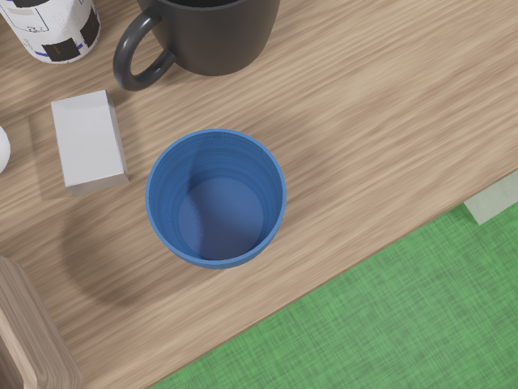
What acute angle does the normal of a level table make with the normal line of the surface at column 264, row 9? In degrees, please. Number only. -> 88
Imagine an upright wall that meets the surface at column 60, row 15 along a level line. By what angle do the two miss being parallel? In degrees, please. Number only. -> 0
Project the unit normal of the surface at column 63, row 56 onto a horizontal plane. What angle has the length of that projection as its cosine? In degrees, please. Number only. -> 0
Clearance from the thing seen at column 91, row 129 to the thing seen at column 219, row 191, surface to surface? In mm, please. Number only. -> 30
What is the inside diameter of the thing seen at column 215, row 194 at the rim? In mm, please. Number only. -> 70
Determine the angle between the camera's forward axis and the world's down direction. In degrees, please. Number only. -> 16
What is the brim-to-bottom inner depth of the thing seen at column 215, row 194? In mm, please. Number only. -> 53
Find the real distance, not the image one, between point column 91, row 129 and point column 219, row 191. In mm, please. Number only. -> 87
